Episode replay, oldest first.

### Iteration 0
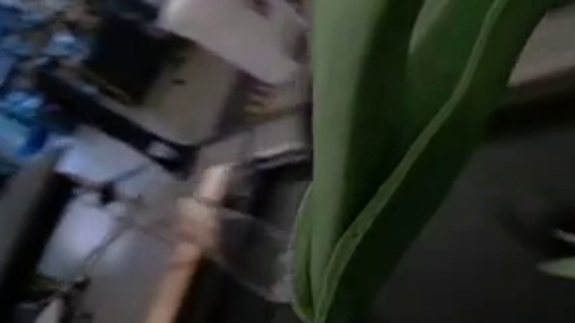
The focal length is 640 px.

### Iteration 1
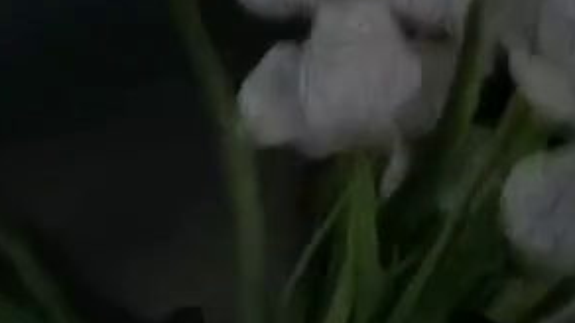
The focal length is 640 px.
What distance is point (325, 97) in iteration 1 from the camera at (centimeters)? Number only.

10.1


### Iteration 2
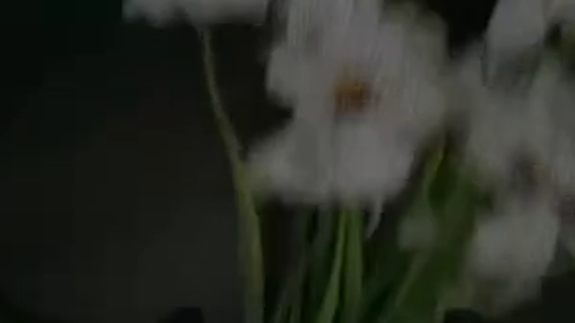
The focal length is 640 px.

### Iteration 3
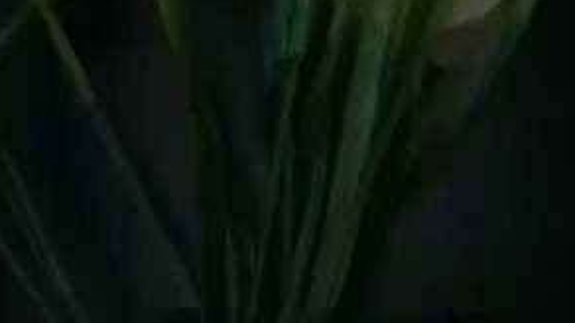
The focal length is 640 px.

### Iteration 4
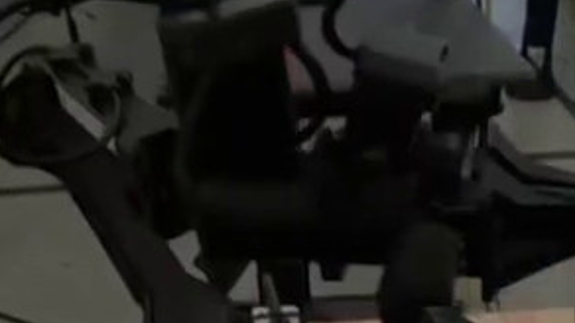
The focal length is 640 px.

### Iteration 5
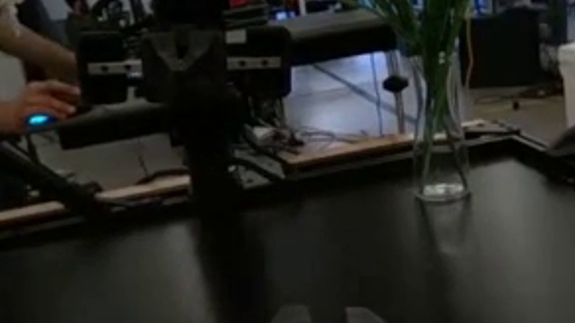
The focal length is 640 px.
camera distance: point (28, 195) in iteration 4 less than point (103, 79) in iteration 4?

No

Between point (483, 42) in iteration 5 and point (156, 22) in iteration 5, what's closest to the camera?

point (156, 22) in iteration 5

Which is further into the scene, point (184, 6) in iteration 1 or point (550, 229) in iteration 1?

point (184, 6) in iteration 1

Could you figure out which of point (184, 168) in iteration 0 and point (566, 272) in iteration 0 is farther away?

point (184, 168) in iteration 0

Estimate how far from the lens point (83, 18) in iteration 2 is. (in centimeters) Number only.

19.9

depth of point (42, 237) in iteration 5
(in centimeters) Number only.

73.8

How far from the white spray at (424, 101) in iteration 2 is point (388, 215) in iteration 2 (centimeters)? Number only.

3.4

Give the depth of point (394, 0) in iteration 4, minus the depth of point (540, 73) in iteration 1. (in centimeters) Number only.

114.7

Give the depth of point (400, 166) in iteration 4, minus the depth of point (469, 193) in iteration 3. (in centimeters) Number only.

15.5

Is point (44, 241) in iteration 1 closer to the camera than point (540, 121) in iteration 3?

No

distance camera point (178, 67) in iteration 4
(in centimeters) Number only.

28.1

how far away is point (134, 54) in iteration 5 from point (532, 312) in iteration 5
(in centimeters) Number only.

38.9

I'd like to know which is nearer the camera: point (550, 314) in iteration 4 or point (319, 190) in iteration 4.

point (319, 190) in iteration 4

